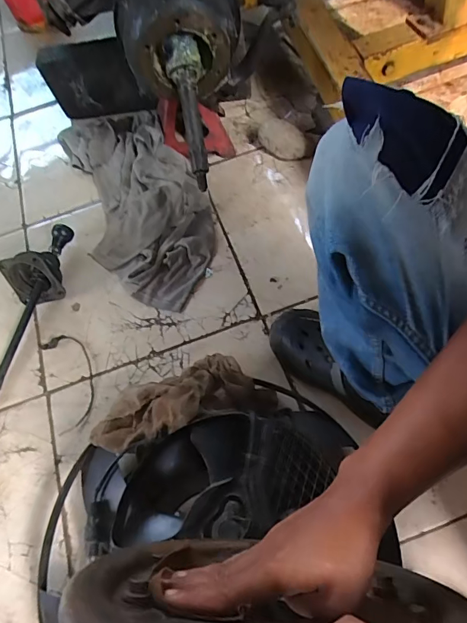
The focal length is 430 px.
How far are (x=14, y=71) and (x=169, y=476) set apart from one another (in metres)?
1.10

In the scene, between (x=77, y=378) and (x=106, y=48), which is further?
(x=106, y=48)

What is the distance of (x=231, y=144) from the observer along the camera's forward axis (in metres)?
0.93

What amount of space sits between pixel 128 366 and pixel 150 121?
0.53 m

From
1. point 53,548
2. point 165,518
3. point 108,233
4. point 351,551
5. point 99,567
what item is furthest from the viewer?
point 108,233

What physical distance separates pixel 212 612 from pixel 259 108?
993 millimetres

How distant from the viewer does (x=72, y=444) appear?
2.271 feet

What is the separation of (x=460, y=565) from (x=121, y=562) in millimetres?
471

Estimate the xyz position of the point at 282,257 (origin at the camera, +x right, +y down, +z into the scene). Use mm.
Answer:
(94, -102, 815)

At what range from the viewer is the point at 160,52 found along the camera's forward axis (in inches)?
24.99

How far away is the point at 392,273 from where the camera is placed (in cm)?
36.2

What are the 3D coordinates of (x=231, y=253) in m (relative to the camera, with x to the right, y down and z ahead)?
(-0.004, -0.115, 0.842)

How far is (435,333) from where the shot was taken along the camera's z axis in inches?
14.49

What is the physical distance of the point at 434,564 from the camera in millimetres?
579

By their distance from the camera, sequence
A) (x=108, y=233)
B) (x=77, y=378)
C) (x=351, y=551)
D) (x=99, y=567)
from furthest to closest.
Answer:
(x=108, y=233)
(x=77, y=378)
(x=99, y=567)
(x=351, y=551)

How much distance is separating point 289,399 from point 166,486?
0.743 ft

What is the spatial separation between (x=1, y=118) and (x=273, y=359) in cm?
89.3

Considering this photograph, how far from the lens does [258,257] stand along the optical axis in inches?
32.40

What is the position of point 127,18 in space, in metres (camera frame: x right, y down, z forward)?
(-0.149, -0.413, 0.602)

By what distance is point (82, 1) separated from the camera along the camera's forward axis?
92.5cm

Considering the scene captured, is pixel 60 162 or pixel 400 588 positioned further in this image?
pixel 60 162

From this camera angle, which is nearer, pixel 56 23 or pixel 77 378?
pixel 77 378

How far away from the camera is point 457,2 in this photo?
0.68 m
